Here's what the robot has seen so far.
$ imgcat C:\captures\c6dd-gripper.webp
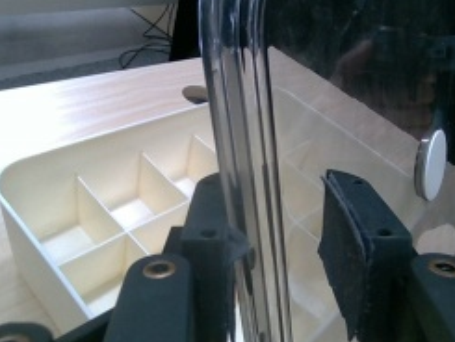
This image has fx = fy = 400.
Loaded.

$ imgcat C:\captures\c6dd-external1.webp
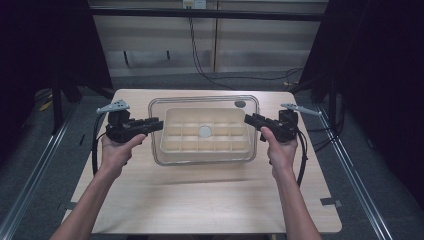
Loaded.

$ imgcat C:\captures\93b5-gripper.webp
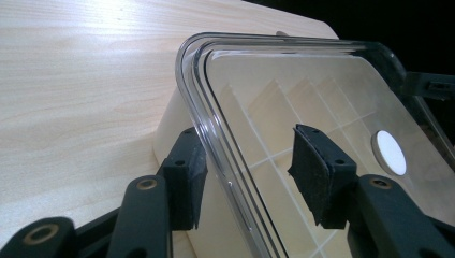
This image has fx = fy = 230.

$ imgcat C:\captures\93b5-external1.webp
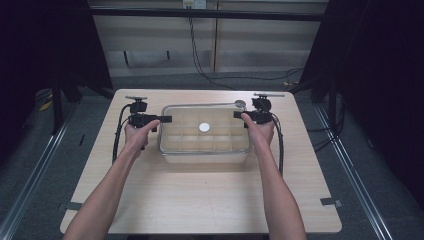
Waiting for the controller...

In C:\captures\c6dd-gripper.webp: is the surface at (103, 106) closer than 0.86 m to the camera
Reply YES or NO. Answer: YES
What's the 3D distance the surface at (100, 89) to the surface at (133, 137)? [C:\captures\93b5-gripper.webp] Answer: approx 0.045 m
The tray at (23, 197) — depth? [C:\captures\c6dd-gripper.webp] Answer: The tray at (23, 197) sits about 0.271 m away.
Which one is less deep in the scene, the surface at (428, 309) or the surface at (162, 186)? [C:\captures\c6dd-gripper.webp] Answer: Pretty sure it's the surface at (428, 309).
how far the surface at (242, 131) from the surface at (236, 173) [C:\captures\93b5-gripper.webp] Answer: Around 0.088 m.
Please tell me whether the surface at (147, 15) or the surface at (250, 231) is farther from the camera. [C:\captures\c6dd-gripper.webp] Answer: The surface at (147, 15).
